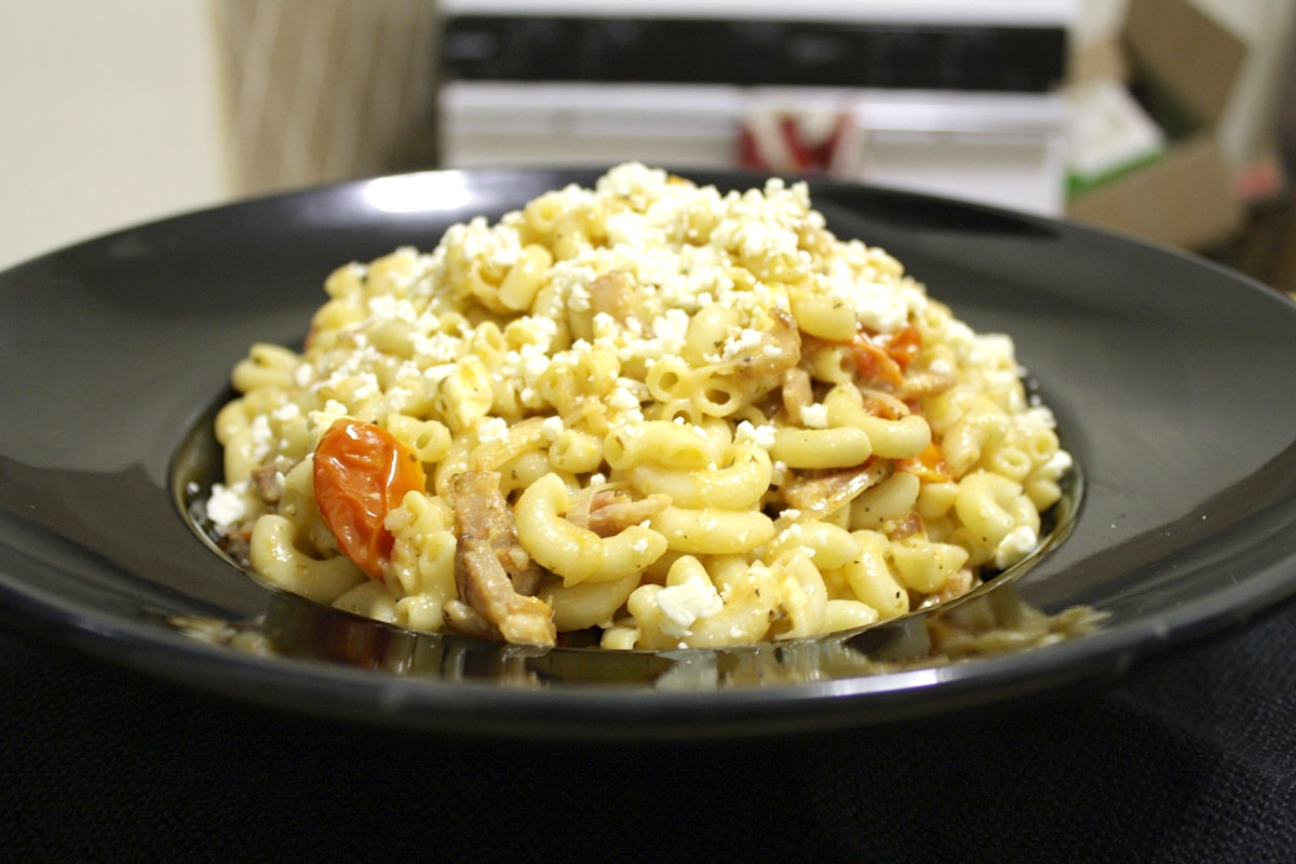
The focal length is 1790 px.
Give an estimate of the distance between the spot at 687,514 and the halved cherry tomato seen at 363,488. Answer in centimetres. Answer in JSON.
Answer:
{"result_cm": 5.7}
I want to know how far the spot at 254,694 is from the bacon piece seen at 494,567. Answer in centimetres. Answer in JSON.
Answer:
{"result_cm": 6.5}
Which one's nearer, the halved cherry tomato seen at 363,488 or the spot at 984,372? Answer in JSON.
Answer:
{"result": "halved cherry tomato seen at 363,488"}
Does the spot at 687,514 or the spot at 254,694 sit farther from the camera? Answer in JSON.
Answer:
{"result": "spot at 687,514"}
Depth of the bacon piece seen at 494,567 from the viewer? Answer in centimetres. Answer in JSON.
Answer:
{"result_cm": 29.2}
